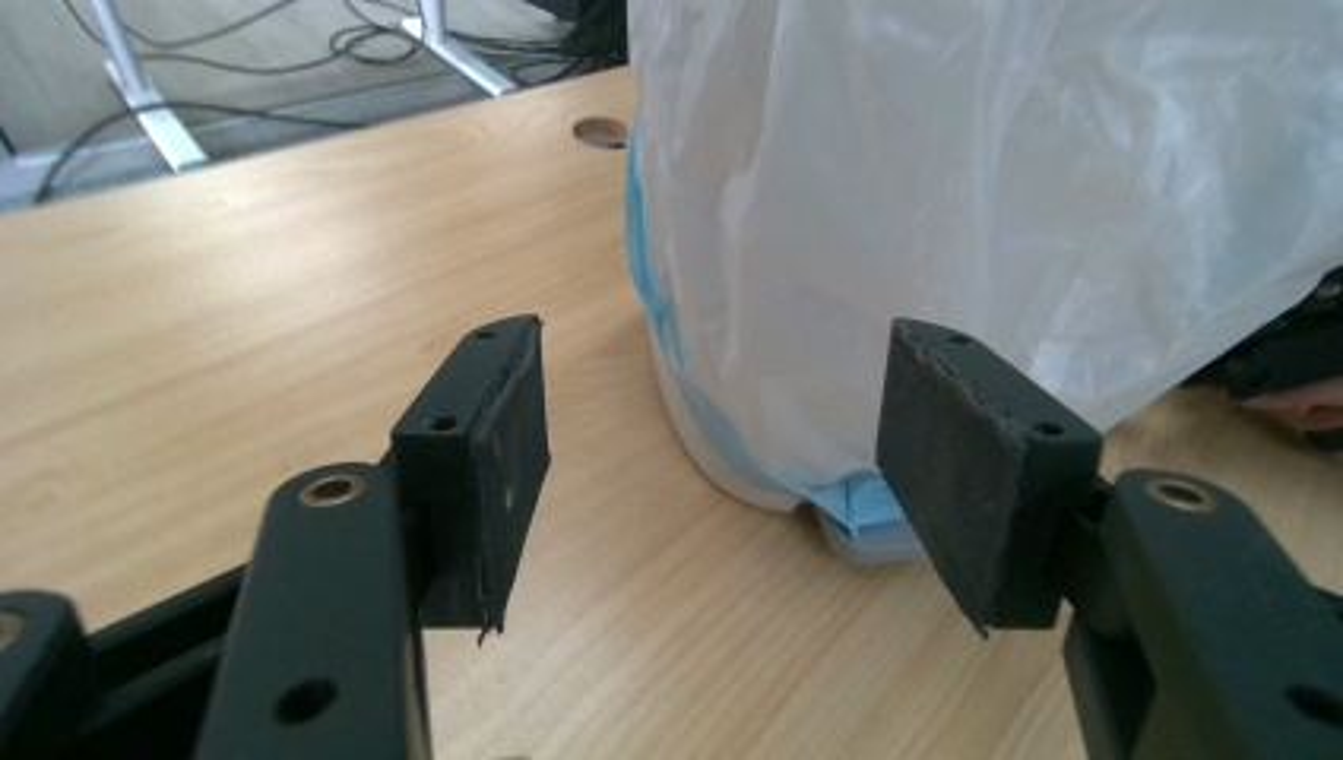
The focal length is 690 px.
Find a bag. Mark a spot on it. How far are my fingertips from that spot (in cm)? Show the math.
Where the fingertips would meet: pixel (701, 350), depth: about 10.8 cm
Bag: pixel (1034, 172), depth: about 15.5 cm
Forward = object depth - fingertip depth = 15.5 - 10.8 = 4.7 cm
Right of the fingertips: about 7.7 cm
Down from the fingertips: about -4.2 cm
Distance = sqrt(forward^2 + right^2 + down^2) = sqrt(4.7^2 + 7.7^2 + (-4.2)^2) = 10.0 cm
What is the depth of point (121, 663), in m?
0.065
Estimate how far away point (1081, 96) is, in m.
0.144
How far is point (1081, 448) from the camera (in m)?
0.077
